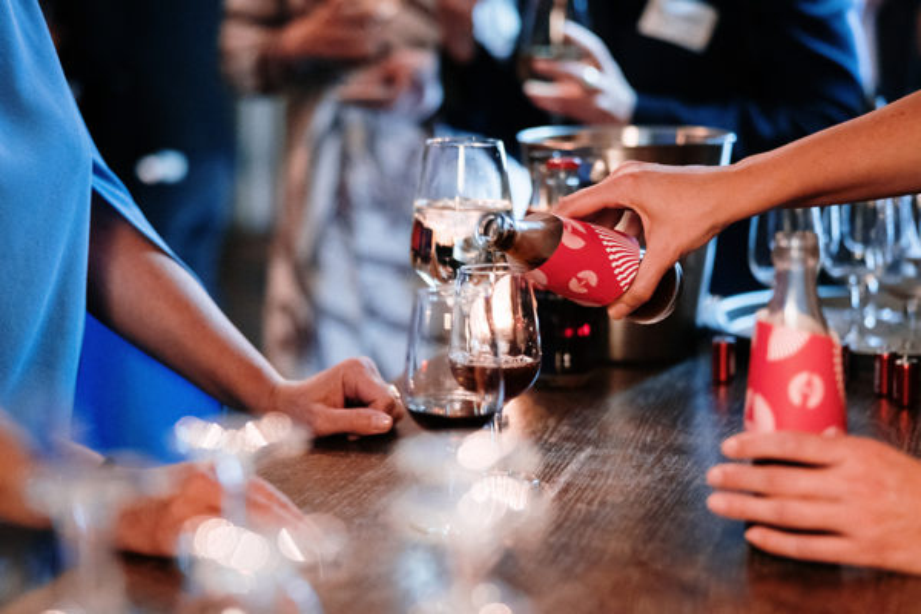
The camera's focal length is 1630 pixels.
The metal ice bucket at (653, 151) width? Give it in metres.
0.2m
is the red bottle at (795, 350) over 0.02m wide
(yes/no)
Yes
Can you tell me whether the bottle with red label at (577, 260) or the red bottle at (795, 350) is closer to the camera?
The red bottle
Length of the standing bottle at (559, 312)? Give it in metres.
0.2m
